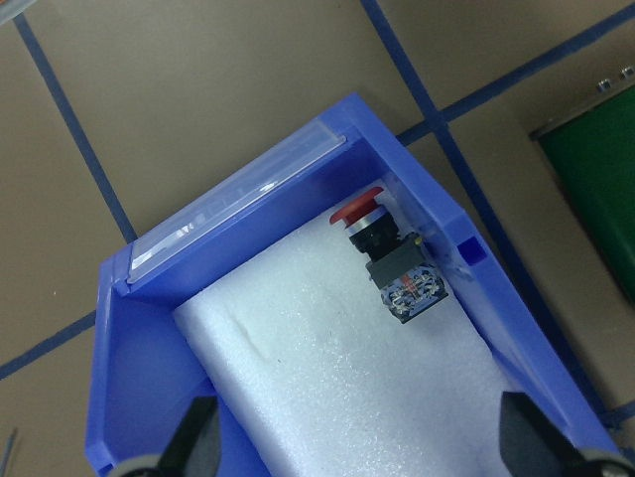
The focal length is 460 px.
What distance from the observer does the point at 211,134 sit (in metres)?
0.34

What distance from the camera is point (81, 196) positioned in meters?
0.36

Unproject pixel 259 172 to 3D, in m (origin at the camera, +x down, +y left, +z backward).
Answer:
(-0.042, 0.038, -0.285)

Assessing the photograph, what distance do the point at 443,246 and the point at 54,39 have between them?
0.34m

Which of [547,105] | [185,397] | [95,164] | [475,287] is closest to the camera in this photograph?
[475,287]

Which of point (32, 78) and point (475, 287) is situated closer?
point (475, 287)

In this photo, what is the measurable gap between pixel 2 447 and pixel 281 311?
0.884ft

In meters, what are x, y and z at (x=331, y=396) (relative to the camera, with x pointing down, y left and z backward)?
(0.104, -0.008, -0.308)

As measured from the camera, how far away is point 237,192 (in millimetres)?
281

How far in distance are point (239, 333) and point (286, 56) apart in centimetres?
20.1

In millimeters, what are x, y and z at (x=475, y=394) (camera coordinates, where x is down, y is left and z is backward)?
(99, -101, -298)

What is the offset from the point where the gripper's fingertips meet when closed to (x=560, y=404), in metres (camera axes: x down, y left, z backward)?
(0.012, -0.089, -0.035)

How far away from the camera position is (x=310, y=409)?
31.0 cm

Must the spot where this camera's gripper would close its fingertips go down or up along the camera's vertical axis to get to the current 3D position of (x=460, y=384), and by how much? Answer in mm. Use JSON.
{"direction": "down", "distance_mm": 36}

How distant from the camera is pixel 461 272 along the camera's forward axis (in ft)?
0.72

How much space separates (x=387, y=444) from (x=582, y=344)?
15.5 cm

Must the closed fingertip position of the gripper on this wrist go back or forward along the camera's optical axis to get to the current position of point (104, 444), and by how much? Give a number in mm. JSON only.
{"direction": "forward", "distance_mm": 65}

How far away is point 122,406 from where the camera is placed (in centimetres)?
24.8

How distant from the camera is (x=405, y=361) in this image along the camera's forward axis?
30.2 centimetres

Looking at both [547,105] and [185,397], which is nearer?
[185,397]

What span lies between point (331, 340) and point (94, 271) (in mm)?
195

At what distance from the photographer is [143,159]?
0.35m

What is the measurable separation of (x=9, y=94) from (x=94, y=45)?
0.08 metres

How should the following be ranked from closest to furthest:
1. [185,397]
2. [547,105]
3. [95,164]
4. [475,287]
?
1. [475,287]
2. [185,397]
3. [547,105]
4. [95,164]

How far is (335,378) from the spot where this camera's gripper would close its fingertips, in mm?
151

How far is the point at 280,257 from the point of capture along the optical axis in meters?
0.32

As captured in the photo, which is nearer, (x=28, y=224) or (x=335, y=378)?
(x=335, y=378)
